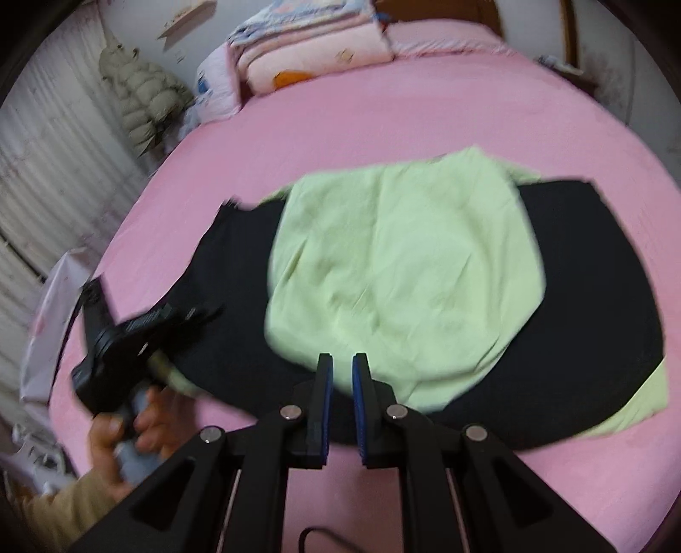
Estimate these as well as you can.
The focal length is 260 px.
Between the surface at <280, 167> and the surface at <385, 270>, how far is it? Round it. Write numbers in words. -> Thirteen inches.
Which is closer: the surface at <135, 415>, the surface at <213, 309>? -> The surface at <135, 415>.
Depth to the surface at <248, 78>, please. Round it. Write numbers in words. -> Thirty-three inches.
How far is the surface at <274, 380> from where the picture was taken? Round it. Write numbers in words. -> Eight inches.
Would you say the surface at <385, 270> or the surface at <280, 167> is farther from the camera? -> The surface at <280, 167>.
